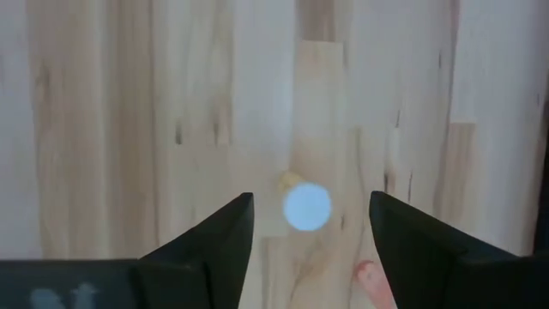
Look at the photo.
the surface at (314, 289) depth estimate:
231 mm
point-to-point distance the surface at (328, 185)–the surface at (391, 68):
107 mm
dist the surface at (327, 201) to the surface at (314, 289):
113 mm
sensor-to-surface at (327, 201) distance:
158 mm
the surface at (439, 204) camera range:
242 mm
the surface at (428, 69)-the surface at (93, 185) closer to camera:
the surface at (93, 185)
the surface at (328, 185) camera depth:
224 mm
